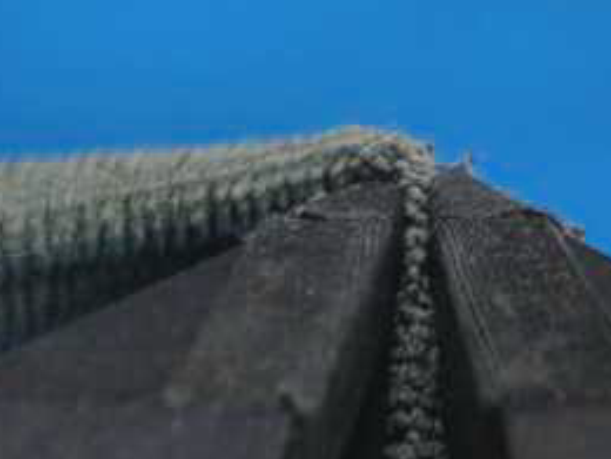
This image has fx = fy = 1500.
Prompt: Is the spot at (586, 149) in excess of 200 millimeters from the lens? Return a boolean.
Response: True

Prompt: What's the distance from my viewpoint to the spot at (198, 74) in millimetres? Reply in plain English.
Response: Seen from the camera, the spot at (198, 74) lies at a depth of 355 millimeters.

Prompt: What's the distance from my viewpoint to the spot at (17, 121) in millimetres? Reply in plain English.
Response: In this image, the depth of the spot at (17, 121) is roughly 344 millimeters.

